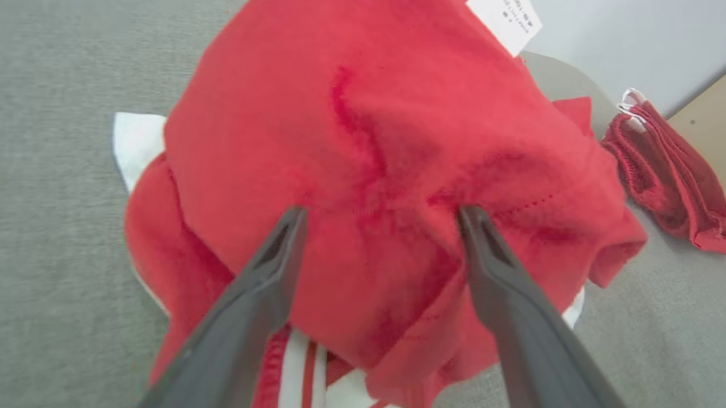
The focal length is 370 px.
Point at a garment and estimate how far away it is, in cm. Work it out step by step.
Position in the image: (672, 185)
Edge pixels: (646, 209), (701, 156)
Apparent size = sqrt((701 - 646)^2 + (209 - 156)^2) = 76 px
Actual size ≈ 6.7 cm
Distance from the camera = focal length * actual size / apparent size = 370 * 6.7 / 76 = 32.6 cm
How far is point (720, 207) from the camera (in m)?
0.307
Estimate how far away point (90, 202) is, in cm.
14.9
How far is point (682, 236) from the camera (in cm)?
32.5
